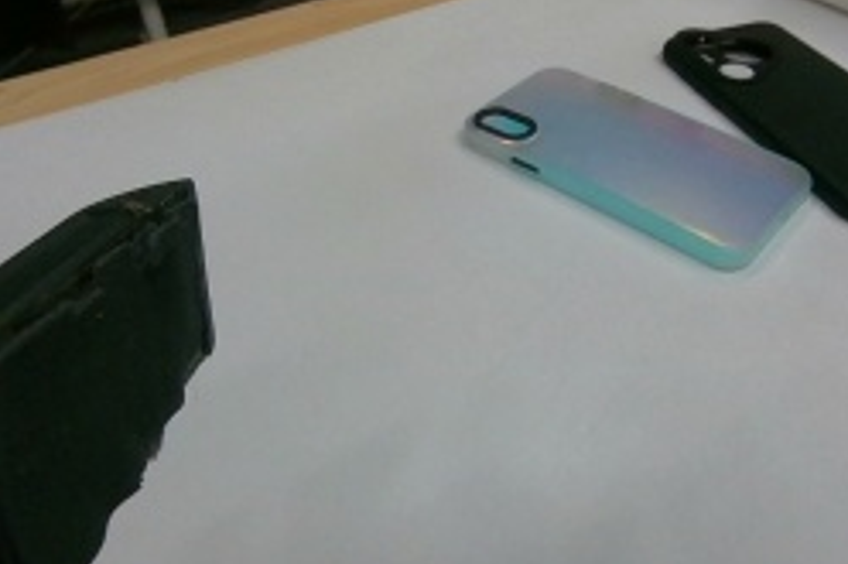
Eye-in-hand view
Suppose a robot must pull the frosted phone case @ <685, 182>, not push it, so it lines up with the image centre. Which side of the frosted phone case @ <685, 182> should the gripper hold, left or right?
Answer:
Left.
Is the claim 'the frosted phone case @ <685, 182> is not on the right side of the photo' correct?
Answer:
No.
